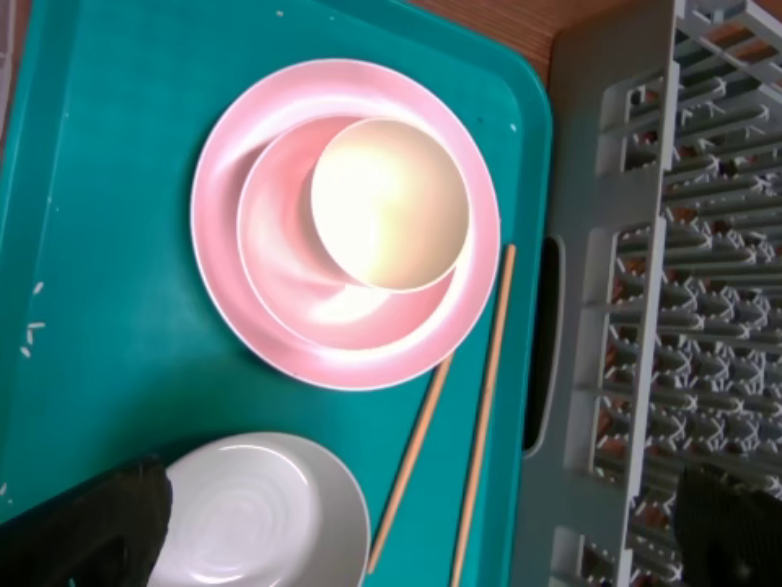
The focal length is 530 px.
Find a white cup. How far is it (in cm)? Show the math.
Location: (388, 201)
Edges: (389, 121), (389, 287)
Size in the image = 287 - 121 = 166 px
True size ≈ 7.1 cm
Depth = focal length · true size / size in the image = 530 · 7.1 / 166 = 22.7 cm
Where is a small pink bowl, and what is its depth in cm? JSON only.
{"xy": [281, 282], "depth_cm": 28.1}
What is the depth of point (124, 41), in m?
0.261
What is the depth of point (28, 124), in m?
0.232
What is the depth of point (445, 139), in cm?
32.8
